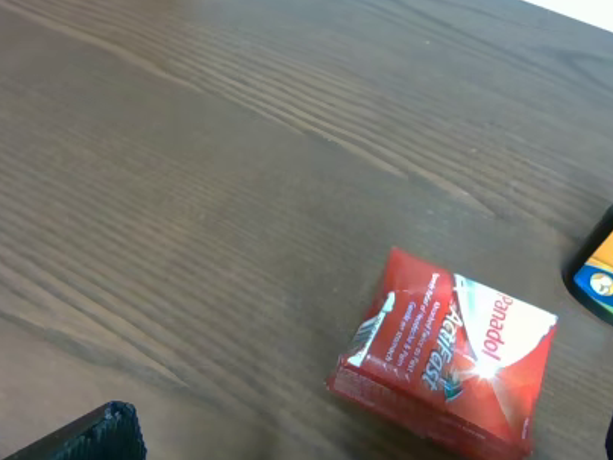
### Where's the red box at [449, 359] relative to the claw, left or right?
right

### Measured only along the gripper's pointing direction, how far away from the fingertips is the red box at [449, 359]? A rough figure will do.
about 9 cm

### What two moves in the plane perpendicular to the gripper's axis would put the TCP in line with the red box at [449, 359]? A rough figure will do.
right by 4 cm, down by 6 cm

